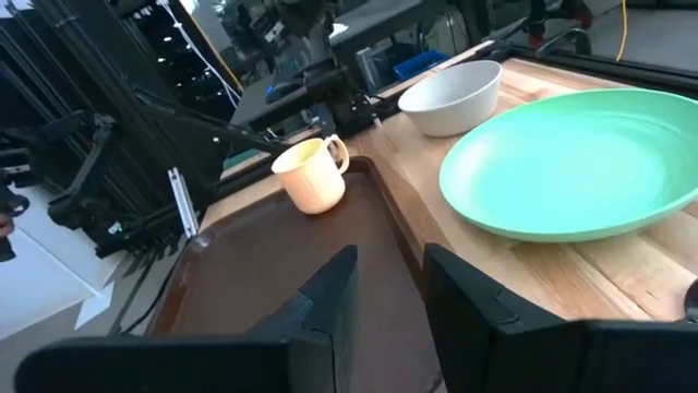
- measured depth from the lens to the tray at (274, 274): 46.7 cm.
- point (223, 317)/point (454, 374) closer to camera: Point (454, 374).
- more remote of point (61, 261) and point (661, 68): Point (61, 261).
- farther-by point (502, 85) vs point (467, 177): 20.9 cm.
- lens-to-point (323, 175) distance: 51.4 cm.
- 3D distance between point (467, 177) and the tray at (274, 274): 27.8 cm.
